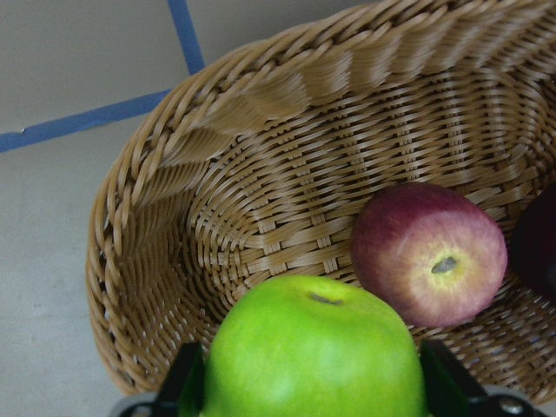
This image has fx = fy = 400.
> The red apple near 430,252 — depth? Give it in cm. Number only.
19.0
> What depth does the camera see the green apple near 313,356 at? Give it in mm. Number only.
133
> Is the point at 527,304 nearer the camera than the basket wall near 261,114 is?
No.
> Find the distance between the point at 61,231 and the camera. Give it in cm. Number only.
24.9
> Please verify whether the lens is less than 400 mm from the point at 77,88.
Yes.
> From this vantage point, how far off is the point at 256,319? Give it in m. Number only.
0.148
